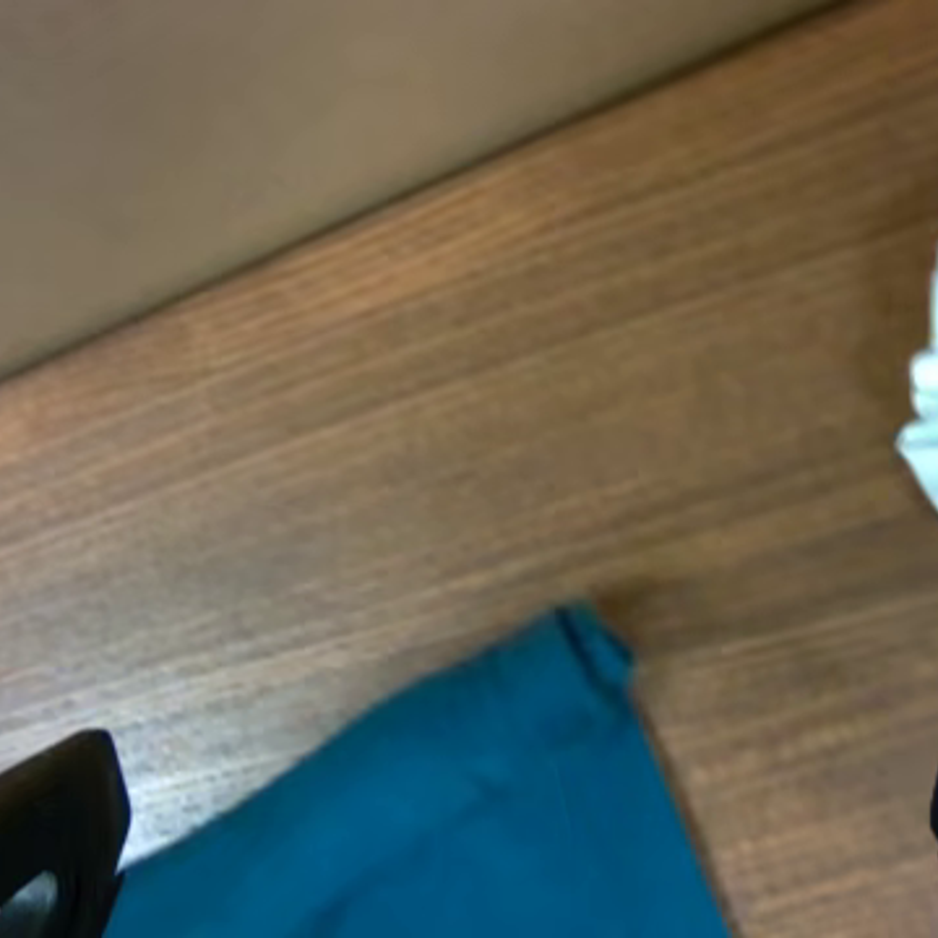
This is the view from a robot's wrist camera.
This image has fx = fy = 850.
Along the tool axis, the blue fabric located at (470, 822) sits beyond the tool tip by two inches.
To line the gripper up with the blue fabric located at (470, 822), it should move one inch to the left and three inches down.
